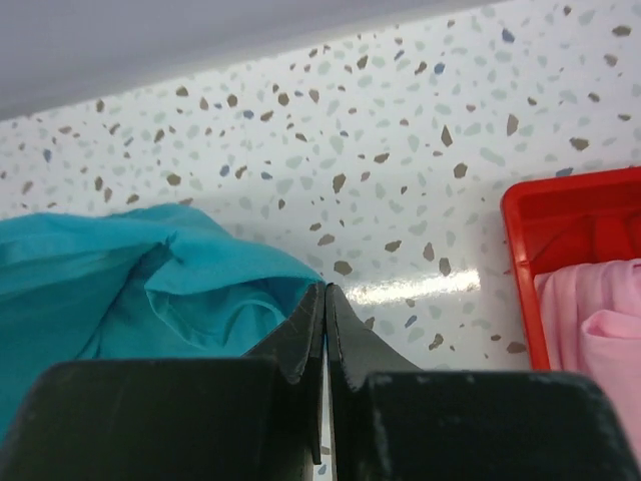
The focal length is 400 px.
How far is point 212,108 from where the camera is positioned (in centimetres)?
52.4

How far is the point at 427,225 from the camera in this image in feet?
1.456

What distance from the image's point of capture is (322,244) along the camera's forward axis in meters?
0.461

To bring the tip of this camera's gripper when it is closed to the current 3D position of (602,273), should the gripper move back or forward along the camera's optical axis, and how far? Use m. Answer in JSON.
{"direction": "forward", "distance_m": 0.180}

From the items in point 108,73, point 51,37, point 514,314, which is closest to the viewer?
point 514,314

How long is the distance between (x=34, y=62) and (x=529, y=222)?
0.652m

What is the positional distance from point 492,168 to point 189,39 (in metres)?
0.420

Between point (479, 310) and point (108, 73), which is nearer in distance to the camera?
point (479, 310)

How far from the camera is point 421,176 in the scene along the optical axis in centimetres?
45.6

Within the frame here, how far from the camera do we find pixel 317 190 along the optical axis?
47.4 cm

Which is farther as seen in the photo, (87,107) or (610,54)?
(87,107)

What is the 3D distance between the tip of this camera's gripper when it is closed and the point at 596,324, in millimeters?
263

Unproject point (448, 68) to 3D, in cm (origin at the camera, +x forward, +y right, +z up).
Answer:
(47.8, 14.6, 21.7)

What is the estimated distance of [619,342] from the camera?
0.293 metres

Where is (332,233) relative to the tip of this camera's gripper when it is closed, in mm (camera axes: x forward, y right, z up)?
(312, 5, 33)

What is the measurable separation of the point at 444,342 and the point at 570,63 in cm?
35.4

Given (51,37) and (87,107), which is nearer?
(51,37)

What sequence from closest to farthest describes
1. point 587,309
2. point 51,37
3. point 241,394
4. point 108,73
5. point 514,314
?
point 241,394 < point 587,309 < point 514,314 < point 51,37 < point 108,73

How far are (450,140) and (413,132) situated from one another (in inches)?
1.74

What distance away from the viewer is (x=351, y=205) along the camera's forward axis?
1.522ft

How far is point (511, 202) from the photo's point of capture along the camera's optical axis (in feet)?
1.170

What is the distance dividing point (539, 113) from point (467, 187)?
0.397ft

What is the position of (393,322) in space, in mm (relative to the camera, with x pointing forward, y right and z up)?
(429, 70, -82)

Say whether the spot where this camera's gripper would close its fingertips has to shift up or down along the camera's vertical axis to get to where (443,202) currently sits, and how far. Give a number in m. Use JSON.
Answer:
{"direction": "up", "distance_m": 0.067}

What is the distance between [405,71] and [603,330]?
35.8 cm

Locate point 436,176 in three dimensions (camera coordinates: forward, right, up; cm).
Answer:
(45.3, 12.4, 8.0)

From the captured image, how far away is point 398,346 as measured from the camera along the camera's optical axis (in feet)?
1.389
